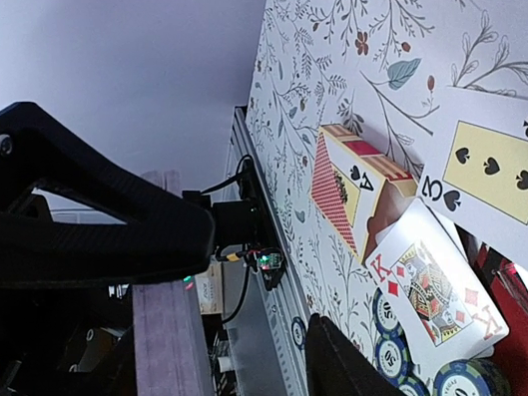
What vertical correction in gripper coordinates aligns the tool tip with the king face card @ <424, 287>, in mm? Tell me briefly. Move the gripper 41 mm down.
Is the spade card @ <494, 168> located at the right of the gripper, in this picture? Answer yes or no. Yes
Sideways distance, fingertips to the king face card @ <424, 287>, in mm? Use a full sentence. Relative to the jaws, the side-to-side position of the king face card @ <424, 287> is 106 mm right.
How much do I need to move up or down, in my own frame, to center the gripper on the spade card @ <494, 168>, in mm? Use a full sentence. For the arm to point straight at the spade card @ <494, 168>, its up/down shift in the gripper's own frame is 35 mm up.
